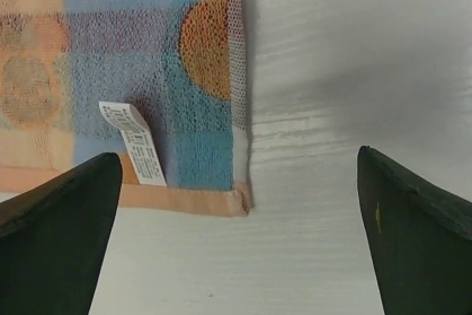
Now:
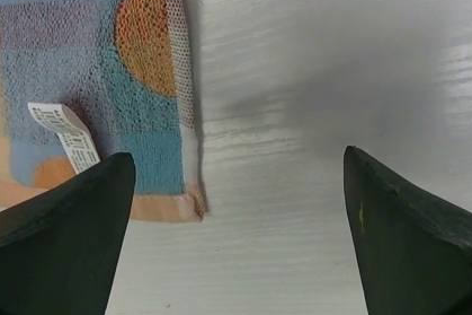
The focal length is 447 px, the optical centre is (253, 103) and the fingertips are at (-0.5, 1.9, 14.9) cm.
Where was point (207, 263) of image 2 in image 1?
[250, 256]
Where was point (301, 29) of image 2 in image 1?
[348, 42]
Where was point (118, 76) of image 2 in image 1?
[179, 79]
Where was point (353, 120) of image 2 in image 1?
[393, 126]
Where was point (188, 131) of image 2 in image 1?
[240, 132]
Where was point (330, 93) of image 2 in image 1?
[373, 100]
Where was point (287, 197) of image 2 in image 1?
[329, 196]
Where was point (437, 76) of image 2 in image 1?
out of view
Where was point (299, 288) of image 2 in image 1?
[337, 282]
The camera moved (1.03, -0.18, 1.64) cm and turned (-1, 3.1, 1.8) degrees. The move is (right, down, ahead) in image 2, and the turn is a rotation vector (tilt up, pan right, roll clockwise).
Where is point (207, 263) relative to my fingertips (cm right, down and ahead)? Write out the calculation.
In image 1: (250, 256)
Lens distortion: small
Without the rotation = (250, 256) rotated by (1, -3.1, -1.8) degrees = (231, 248)
Parallax in x = 231 - 207 = 24 px
Pixels from centre = 231 - 253 = -22 px
Depth = (focal length * move right - pixels from centre * move ahead) / parallax = (447 * 1.03 - (-22) * 1.64) / 24 = (460.41 - (-36.08)) / 24 = 496.49 / 24 = 20.7 cm
Right of the camera = (x - centre x) * depth / focal length = (207 - 253) * 20.7 / 447 = -2.1 cm
Down from the camera = (y - centre y) * depth / focal length = (263 - 103) * 20.7 / 447 = 7.4 cm
Offset = (right, down, depth) - fingertips = (-2.1, 7.4, 20.7) - (-0.5, 1.9, 14.9) = (-1.6, 5.5, 5.8) cm
Between the fingers? no
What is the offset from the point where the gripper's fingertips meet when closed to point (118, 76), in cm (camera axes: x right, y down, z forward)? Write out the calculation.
In image 1: (179, 79)
Lens distortion: small
Without the rotation = (179, 79) rotated by (1, -3.1, -1.8) degrees = (153, 74)
Parallax in x = 153 - 118 = 35 px
Pixels from centre = 153 - 253 = -100 px
Depth = (focal length * move right - pixels from centre * move ahead) / parallax = (447 * 1.03 - (-100) * 1.64) / 35 = (460.41 - (-164)) / 35 = 624.41 / 35 = 17.8 cm
Right of the camera = (x - centre x) * depth / focal length = (118 - 253) * 17.8 / 447 = -5.4 cm
Down from the camera = (y - centre y) * depth / focal length = (76 - 103) * 17.8 / 447 = -1.1 cm
Offset = (right, down, depth) - fingertips = (-5.4, -1.1, 17.8) - (-0.5, 1.9, 14.9) = (-4.9, -3.0, 2.9) cm
Between the fingers? no
